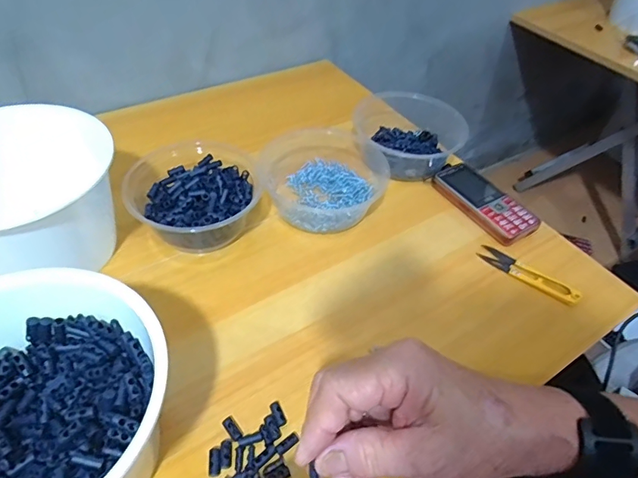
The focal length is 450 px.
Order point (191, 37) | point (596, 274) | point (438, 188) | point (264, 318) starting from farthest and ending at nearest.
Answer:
point (191, 37) > point (438, 188) > point (596, 274) > point (264, 318)

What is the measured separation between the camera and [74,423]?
291 millimetres

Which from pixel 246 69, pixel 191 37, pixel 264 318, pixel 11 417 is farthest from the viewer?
pixel 246 69

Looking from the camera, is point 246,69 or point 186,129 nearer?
point 186,129

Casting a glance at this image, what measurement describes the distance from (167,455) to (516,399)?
250mm

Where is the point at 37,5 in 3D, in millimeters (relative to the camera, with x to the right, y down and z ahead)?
(-321, -266, 516)

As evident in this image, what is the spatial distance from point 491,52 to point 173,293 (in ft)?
3.21

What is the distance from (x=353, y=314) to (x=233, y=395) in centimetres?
13.8

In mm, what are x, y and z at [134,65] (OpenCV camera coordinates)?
(-249, -236, 612)

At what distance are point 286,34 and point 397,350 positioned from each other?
62.2 cm

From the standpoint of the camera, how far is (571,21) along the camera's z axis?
0.99 metres

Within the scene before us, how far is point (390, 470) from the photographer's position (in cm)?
23.5

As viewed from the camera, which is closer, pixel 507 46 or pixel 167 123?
pixel 167 123

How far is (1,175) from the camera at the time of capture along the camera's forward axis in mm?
375

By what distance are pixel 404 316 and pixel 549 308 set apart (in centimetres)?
15.7

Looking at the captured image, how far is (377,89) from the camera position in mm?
907

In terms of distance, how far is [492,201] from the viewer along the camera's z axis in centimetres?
53.5

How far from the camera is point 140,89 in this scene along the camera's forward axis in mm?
641

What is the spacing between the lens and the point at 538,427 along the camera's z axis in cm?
23.9

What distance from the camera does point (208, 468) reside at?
1.085 ft

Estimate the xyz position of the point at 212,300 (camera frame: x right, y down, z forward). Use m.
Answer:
(-0.102, 0.059, 0.434)

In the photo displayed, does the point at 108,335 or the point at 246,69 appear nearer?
the point at 108,335

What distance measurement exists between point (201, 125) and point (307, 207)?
0.799 ft
